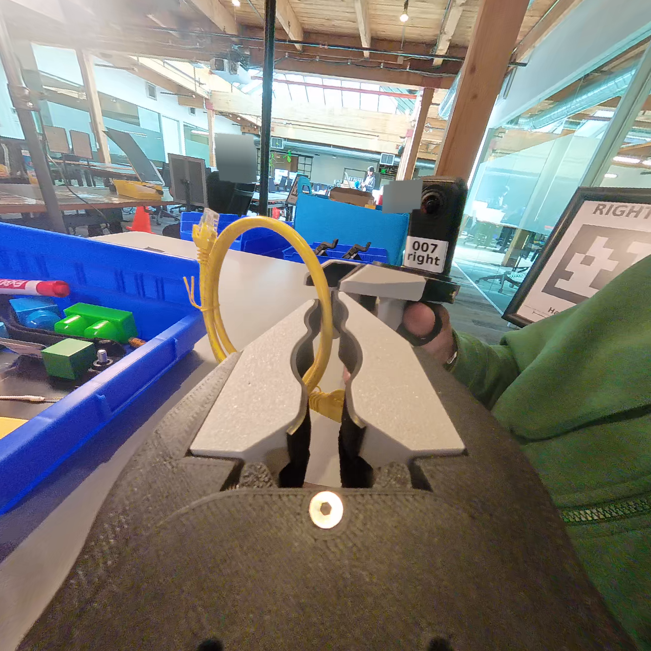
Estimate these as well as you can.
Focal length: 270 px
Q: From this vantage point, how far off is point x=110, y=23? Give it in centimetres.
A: 52.9
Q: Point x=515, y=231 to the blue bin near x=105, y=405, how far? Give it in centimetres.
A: 501.7
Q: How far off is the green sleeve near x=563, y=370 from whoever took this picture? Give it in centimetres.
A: 26.2
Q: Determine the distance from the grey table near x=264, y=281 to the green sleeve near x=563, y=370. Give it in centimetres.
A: 47.2
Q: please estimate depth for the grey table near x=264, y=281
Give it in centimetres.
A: 54.9
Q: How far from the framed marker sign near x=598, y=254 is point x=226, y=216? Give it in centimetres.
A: 98.1
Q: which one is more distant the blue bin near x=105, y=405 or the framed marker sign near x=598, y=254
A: framed marker sign
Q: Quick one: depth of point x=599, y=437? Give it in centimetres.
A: 20.6
